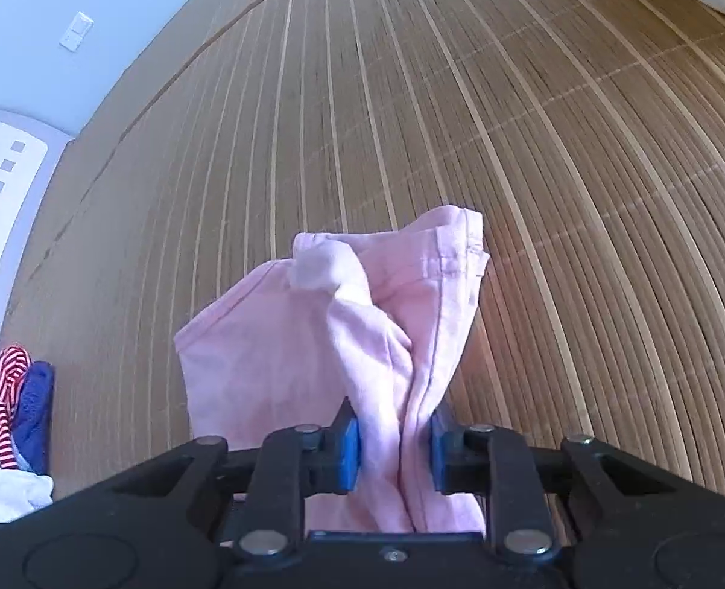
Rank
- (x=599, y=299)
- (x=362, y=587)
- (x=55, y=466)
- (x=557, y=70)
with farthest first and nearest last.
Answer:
(x=55, y=466)
(x=557, y=70)
(x=599, y=299)
(x=362, y=587)

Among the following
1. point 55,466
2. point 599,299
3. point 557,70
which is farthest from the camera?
point 55,466

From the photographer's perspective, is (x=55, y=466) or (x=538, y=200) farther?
(x=55, y=466)

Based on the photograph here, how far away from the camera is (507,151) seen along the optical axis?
0.222 metres

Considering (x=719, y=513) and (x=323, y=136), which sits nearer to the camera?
(x=719, y=513)

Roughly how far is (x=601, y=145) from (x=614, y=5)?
0.123 m

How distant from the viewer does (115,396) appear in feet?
1.362

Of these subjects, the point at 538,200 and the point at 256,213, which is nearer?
the point at 538,200

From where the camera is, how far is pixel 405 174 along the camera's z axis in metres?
0.263

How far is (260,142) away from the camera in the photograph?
1.316 feet

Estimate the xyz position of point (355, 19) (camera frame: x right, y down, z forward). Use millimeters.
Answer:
(-11, -279, 394)

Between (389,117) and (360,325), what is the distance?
20.4cm

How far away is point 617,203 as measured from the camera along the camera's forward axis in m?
0.175

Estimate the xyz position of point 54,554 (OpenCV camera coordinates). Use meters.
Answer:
(-0.046, 0.037, 0.045)

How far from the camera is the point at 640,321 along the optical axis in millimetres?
153

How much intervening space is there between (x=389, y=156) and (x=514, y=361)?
6.27 inches

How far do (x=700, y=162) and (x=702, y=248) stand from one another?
0.045 meters

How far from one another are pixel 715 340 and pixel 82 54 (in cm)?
183.7

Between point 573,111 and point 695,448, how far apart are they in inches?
6.87

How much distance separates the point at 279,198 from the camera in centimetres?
34.0

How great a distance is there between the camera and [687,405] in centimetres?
13.0

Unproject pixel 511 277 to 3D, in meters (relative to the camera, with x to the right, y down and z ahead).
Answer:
(0.067, -0.008, 0.197)

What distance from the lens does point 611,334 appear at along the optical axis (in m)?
0.159
